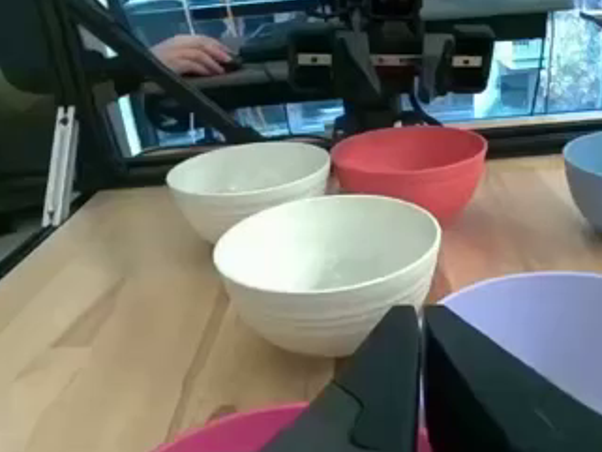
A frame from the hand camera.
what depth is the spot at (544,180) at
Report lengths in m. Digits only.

0.659

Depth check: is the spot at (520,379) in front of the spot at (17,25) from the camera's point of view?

yes

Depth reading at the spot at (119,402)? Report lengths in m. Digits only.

0.399

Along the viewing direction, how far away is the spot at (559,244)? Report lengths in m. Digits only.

0.514

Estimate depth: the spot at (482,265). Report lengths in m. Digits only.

0.500

